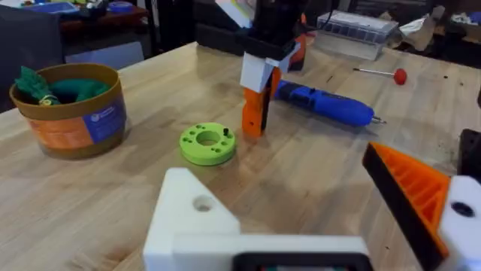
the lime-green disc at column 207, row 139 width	8.4 centimeters
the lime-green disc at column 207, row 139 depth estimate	45.2 centimeters
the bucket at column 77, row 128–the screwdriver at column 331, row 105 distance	41.2 centimeters
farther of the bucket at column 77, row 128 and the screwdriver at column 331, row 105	the screwdriver
